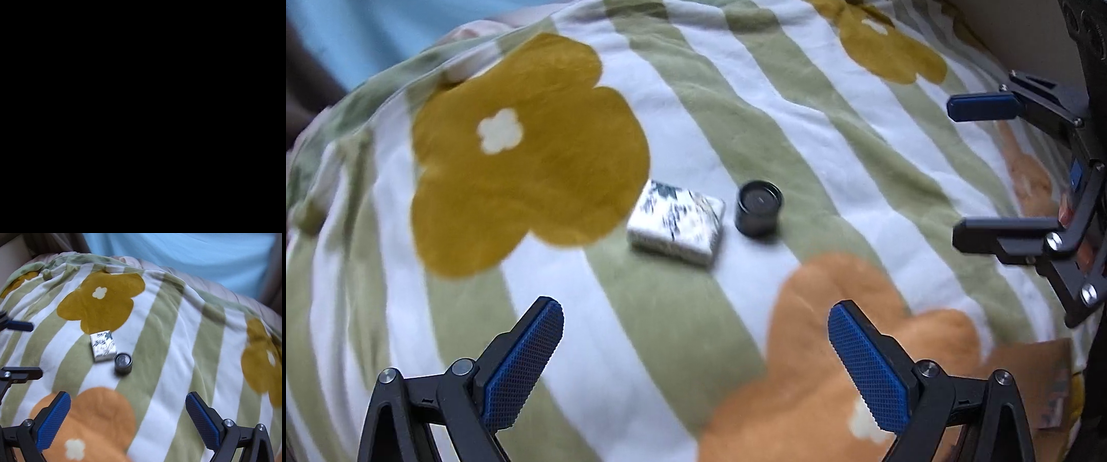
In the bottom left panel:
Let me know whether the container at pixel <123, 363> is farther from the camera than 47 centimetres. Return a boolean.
false
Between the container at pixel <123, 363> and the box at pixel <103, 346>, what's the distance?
About 5.8 centimetres apart.
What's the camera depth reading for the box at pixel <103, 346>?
Roughly 27.7 centimetres.
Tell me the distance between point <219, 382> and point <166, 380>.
Around 12.6 centimetres, point to point.
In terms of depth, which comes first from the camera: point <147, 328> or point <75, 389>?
It looks like point <75, 389> is nearer.
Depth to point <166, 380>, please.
The depth is 26.7 centimetres.
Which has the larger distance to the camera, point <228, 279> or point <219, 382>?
I think point <228, 279>.
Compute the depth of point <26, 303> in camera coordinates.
About 33.3 centimetres from the camera.
